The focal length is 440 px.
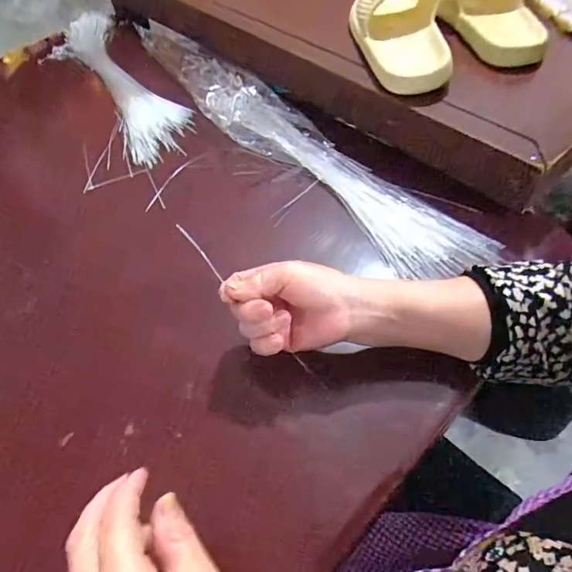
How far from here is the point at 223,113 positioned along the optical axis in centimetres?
60.5

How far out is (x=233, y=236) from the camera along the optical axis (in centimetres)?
61.2

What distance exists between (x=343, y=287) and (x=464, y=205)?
0.236m

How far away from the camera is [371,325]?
36.7 centimetres

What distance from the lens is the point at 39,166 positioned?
69.7cm

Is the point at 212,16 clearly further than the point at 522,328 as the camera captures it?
Yes

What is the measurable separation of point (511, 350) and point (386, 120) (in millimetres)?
341

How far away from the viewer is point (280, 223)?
1.968 feet

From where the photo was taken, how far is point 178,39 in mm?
766

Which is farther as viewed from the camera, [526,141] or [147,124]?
[147,124]

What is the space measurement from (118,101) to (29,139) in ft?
0.574

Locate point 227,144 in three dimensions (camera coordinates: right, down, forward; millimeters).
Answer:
(-79, -193, 602)

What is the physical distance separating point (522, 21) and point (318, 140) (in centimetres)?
31.6

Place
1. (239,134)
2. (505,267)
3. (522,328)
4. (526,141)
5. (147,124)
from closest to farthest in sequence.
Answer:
1. (522,328)
2. (505,267)
3. (526,141)
4. (239,134)
5. (147,124)

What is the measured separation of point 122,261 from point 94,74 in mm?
356

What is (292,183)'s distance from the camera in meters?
0.570

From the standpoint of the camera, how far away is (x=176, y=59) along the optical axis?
730mm

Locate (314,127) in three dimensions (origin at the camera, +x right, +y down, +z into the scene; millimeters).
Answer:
(40, -219, 612)

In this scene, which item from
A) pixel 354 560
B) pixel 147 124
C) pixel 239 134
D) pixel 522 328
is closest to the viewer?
pixel 522 328

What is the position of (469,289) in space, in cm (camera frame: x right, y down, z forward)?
(15.5, 0.3, 37.3)

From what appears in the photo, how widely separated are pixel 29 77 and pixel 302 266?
728 mm

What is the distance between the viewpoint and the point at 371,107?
1.850ft

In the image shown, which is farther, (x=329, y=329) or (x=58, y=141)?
(x=58, y=141)
